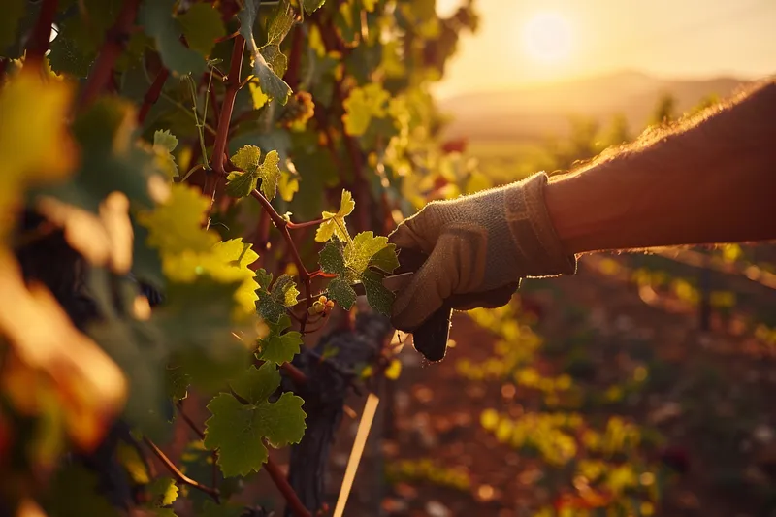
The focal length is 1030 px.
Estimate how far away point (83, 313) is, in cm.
59.4
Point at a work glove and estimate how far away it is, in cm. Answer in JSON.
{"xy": [478, 250], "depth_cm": 100.0}
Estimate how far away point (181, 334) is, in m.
0.561
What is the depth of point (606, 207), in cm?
98.8
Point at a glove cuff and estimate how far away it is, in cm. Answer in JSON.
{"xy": [535, 230], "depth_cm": 101.0}
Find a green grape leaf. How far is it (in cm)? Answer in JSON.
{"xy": [252, 421], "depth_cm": 81.4}
